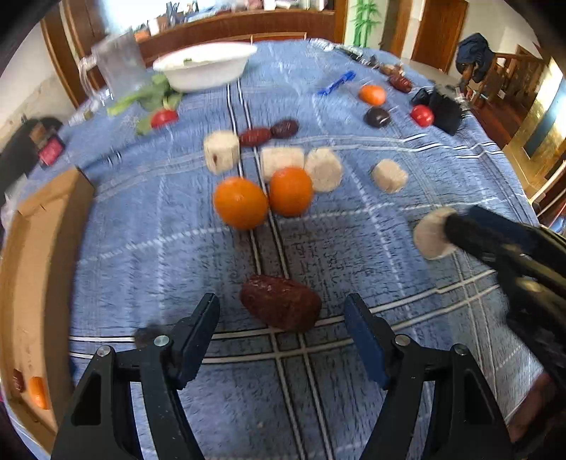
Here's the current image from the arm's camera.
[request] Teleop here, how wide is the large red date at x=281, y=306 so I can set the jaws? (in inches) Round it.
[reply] approximately 1 in
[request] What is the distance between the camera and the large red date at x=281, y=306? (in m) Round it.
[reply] approximately 0.11 m
